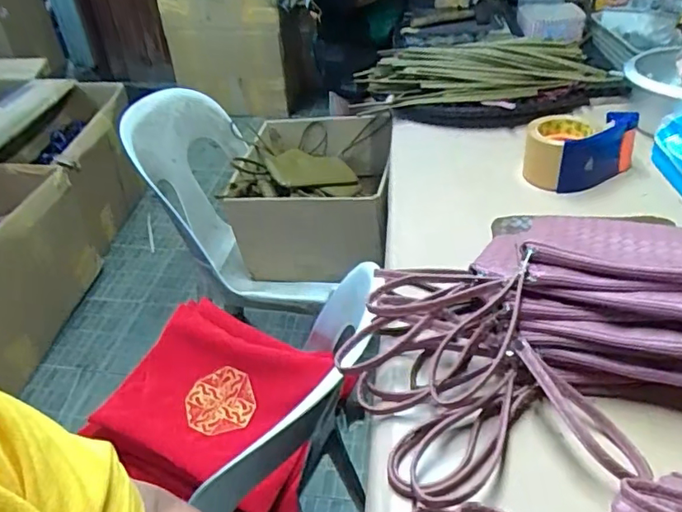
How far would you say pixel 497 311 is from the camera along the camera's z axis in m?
0.505

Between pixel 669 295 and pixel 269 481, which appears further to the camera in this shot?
pixel 269 481

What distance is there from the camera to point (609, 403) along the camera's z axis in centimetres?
51.9

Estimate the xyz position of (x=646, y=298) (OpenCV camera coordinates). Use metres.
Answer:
(0.280, 0.039, 0.493)

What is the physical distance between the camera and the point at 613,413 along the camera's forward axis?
516 millimetres

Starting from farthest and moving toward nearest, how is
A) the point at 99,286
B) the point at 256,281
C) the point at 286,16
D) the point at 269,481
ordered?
1. the point at 286,16
2. the point at 99,286
3. the point at 256,281
4. the point at 269,481

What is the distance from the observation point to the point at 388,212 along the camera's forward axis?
1.046m

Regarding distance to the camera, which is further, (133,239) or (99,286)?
(133,239)

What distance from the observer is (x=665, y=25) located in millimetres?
1121

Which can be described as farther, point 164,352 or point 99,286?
point 99,286

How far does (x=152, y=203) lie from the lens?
2.188m

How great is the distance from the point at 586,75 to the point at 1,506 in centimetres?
108.6

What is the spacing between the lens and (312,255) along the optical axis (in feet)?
4.070

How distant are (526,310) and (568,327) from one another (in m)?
0.042

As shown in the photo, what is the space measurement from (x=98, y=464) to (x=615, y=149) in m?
0.818

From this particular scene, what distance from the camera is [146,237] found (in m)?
2.097

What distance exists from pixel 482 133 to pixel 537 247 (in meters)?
0.487

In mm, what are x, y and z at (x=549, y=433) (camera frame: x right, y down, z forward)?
(190, 162, 490)

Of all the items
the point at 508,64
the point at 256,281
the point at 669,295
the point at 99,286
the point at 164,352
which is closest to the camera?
the point at 669,295

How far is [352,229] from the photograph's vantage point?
1123 mm

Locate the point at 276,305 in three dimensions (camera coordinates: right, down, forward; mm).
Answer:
(-142, 110, 1190)

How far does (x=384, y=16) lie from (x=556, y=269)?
1.276m

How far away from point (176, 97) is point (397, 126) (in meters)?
0.571
